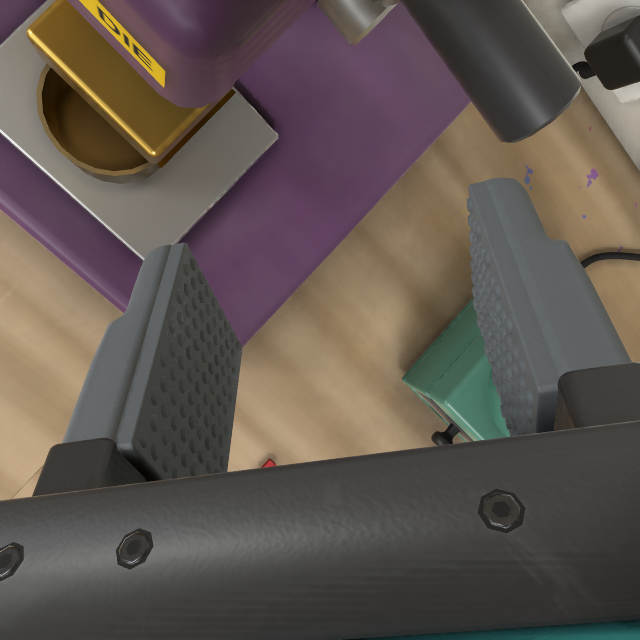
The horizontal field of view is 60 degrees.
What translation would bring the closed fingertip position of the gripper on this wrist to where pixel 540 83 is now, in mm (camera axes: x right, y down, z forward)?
(44, -42, -8)

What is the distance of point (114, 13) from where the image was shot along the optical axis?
0.409ft

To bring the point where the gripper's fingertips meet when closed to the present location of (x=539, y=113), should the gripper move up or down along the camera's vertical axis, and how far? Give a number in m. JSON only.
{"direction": "up", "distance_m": 0.037}

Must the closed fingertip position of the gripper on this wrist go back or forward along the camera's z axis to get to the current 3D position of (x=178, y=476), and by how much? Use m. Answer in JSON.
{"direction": "back", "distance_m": 0.032}

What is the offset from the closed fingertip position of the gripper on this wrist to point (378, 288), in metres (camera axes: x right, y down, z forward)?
(0.039, -0.014, 0.285)

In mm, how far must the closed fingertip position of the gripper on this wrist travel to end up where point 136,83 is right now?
129

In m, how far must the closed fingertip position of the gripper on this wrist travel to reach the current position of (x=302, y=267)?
0.20

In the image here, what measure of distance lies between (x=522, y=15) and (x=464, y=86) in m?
0.02

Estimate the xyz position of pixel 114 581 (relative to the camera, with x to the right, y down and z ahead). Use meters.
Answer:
(-0.024, 0.031, 0.065)

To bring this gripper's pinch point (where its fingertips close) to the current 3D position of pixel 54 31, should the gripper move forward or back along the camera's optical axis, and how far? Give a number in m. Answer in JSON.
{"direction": "forward", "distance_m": 0.063}

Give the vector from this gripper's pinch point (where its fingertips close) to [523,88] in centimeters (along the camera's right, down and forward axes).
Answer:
(4.1, -4.2, -0.8)

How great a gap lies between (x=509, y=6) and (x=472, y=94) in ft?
0.06

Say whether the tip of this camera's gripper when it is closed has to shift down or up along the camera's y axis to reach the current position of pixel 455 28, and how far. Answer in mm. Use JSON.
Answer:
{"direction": "up", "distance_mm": 53}

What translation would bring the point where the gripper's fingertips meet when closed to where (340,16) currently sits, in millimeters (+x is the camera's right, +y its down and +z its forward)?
(1, -70, 14)

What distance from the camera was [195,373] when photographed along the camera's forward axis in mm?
116

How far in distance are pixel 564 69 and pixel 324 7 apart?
6.4 cm

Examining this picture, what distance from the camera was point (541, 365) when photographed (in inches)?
3.11

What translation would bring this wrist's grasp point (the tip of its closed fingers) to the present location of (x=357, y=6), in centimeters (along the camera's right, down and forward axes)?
(0.5, -7.0, 1.0)

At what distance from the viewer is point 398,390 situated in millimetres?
433

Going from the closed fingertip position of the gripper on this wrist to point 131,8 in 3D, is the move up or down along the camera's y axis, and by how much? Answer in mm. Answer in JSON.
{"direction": "up", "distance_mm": 53}
